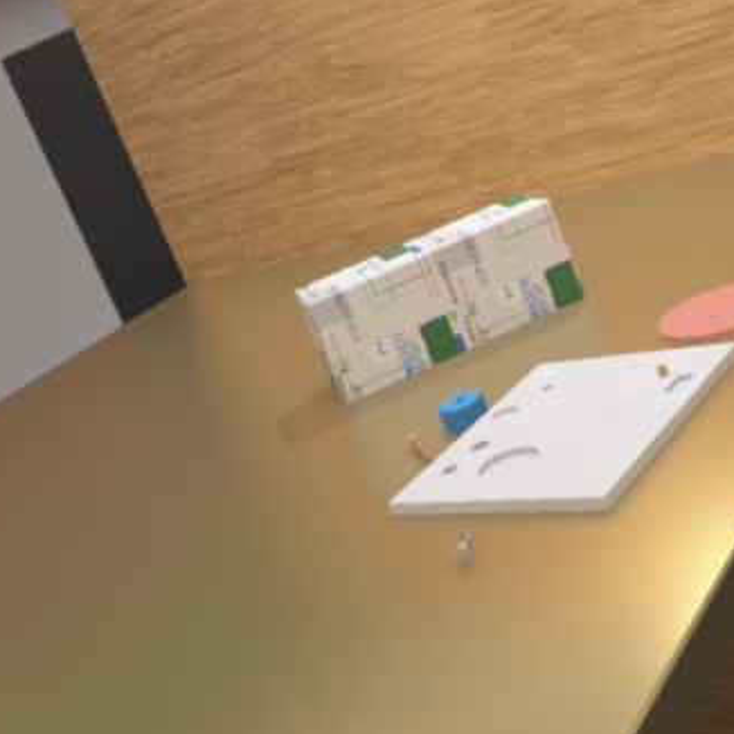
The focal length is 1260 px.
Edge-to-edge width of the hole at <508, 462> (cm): 4.1 cm
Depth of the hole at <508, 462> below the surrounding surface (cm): 0.5 cm
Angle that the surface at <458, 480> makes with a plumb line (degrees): 88°
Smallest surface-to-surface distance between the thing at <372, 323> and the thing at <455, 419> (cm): 14.3 cm
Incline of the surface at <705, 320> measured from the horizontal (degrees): 0°
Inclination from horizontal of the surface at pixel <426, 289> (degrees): 90°
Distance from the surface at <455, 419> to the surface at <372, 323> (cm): 18.0 cm
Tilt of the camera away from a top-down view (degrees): 74°
